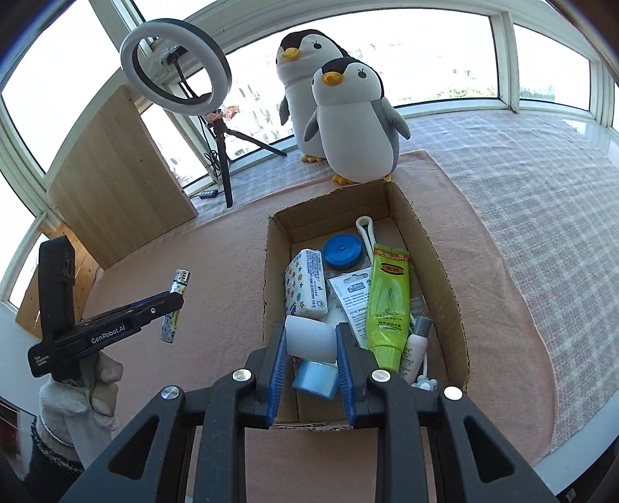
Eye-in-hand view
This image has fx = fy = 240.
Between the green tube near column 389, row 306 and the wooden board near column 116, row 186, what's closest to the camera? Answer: the green tube
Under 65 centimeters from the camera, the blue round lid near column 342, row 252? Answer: yes
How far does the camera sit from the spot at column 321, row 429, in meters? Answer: 0.150 meters
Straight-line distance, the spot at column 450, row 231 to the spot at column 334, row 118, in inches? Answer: 9.0 inches
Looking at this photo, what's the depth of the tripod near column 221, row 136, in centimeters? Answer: 43.3 centimeters
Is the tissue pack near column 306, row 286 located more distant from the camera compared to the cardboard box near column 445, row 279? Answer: yes
